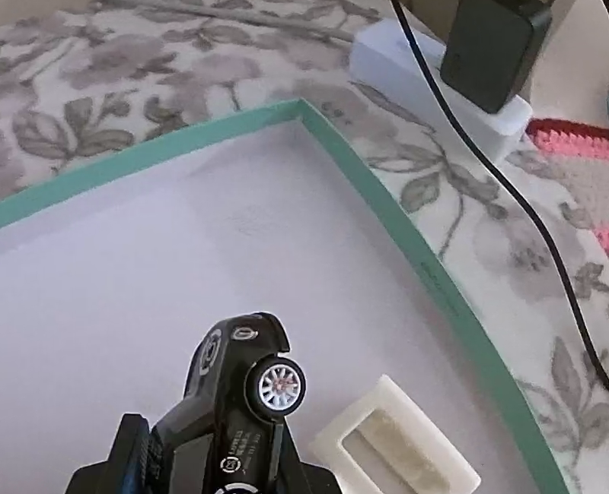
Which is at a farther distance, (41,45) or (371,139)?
(41,45)

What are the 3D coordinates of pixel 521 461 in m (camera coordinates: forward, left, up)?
(0.153, -0.088, -0.077)

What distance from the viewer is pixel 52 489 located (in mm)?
139

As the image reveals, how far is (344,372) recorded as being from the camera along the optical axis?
179mm

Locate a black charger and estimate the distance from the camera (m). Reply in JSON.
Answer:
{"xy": [493, 46], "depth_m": 0.215}

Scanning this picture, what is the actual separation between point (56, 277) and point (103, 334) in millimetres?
39

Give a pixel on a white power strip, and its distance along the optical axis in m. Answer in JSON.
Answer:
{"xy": [387, 54], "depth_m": 0.268}

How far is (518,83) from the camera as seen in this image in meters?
0.232

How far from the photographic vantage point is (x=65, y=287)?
0.614ft

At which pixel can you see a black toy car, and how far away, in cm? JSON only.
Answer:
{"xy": [226, 453], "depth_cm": 8.5}

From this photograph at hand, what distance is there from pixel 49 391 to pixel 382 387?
0.128 metres

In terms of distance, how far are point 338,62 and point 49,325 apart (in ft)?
0.794

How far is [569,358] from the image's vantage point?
0.196 meters

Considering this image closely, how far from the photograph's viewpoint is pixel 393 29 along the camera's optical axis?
0.930ft

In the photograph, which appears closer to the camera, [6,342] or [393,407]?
[393,407]

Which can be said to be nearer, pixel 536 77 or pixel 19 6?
pixel 536 77

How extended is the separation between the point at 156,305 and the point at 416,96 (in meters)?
0.193

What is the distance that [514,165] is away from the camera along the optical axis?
264 mm

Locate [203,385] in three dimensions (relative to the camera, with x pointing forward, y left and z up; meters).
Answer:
(0.096, 0.021, -0.030)

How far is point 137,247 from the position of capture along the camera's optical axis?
0.663 ft
